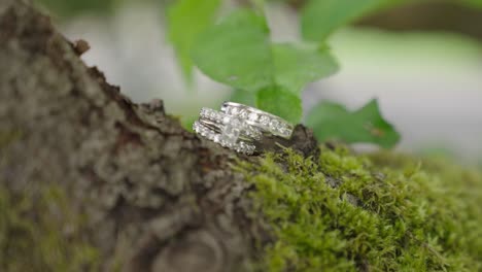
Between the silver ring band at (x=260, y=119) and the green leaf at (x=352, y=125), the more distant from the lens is the green leaf.
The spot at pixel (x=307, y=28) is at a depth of twenty-six centimetres.
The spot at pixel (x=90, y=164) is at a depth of sixteen centimetres.
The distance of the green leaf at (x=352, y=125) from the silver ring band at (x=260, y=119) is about six centimetres.
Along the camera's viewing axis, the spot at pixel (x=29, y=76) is sixteen centimetres out.
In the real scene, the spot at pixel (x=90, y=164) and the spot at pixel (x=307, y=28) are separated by twelve centimetres, point to point.
